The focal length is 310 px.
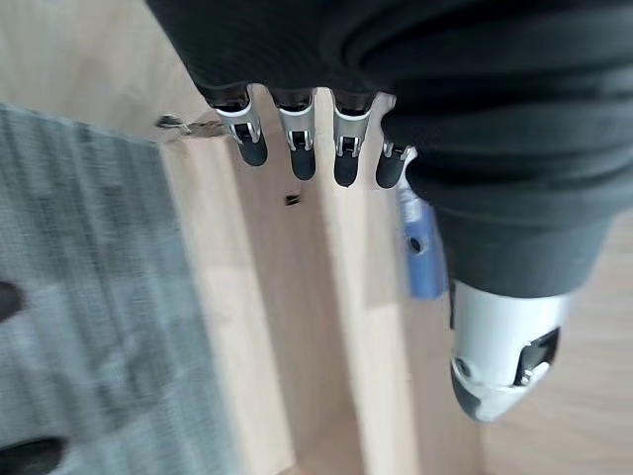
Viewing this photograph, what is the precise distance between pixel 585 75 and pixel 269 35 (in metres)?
0.057

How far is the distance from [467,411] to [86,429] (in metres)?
0.682

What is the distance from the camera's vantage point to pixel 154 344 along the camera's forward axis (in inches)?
24.19

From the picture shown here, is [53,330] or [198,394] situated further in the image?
[198,394]

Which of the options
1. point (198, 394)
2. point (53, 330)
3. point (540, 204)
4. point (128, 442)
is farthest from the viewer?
point (198, 394)

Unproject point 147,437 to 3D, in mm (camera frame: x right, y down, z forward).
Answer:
(-343, 357, 608)

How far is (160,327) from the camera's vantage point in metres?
0.622

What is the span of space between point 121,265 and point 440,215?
2.091 feet

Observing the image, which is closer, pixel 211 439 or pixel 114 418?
pixel 114 418

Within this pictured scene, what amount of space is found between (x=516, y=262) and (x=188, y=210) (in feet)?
2.070

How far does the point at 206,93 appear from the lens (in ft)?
0.327

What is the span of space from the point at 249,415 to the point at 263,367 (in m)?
0.104

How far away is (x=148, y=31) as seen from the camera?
0.294 metres

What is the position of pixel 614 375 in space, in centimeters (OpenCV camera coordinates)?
(46.2, 19.2, 49.2)

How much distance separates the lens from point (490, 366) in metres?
0.083

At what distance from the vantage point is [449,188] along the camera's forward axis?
6.5 centimetres

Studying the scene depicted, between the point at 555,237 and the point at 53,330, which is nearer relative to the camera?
the point at 555,237

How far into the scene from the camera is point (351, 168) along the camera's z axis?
174 millimetres

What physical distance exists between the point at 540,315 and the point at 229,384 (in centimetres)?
71.5

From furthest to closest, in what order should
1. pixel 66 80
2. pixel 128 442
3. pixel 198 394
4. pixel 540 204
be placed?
pixel 198 394, pixel 128 442, pixel 66 80, pixel 540 204

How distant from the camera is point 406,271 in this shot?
438 millimetres

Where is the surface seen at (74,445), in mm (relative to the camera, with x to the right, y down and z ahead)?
(-423, 324, 525)

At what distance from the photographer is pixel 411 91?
0.205 ft
